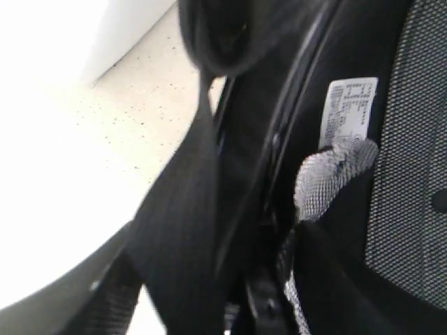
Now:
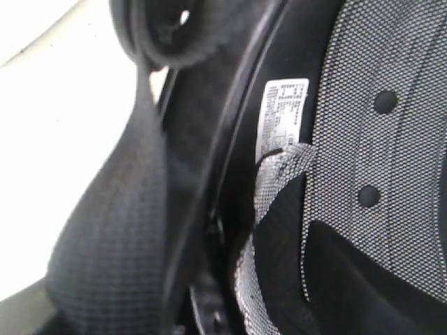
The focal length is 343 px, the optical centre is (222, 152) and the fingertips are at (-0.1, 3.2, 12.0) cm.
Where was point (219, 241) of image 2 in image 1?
[273, 232]
